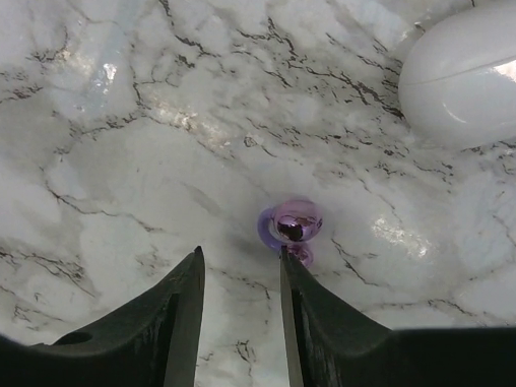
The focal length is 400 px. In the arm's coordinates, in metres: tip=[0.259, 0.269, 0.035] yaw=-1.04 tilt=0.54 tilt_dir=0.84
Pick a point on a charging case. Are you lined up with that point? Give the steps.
Charging case: at (491, 76)
Spot straight below the gripper: (251, 238)
Offset right in the image ~ 0.073 m
Offset up in the image ~ 0.066 m
Image right, in the arm's axes = (cos(yaw), sin(yaw)) = (cos(-1.04), sin(-1.04)) = (0.506, -0.862)
Image up, in the arm's axes = (-sin(yaw), cos(yaw)) = (0.862, 0.506)
Move = offset right * image right + offset up * image up = 0.073 * (0.506, -0.862) + 0.066 * (0.862, 0.506) = (0.094, -0.030) m
New position = tip + move = (0.259, 0.269) + (0.094, -0.030) = (0.353, 0.239) m
Length of the move = sqrt(0.094**2 + (-0.030)**2) = 0.099 m
Lined up (within 0.02 m)? 0.099 >= 0.02, so no
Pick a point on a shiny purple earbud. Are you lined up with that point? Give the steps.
Shiny purple earbud: at (289, 223)
Spot straight below the gripper: (251, 238)
Offset right in the image ~ 0.017 m
Offset up in the image ~ 0.011 m
Image right, in the arm's axes = (cos(yaw), sin(yaw)) = (cos(-1.04), sin(-1.04)) = (0.506, -0.862)
Image up, in the arm's axes = (-sin(yaw), cos(yaw)) = (0.862, 0.506)
Move = offset right * image right + offset up * image up = 0.017 * (0.506, -0.862) + 0.011 * (0.862, 0.506) = (0.018, -0.009) m
New position = tip + move = (0.259, 0.269) + (0.018, -0.009) = (0.277, 0.260) m
Length of the move = sqrt(0.018**2 + (-0.009)**2) = 0.02012 m
Lined up (within 0.02 m)? 0.02012 >= 0.02, so no
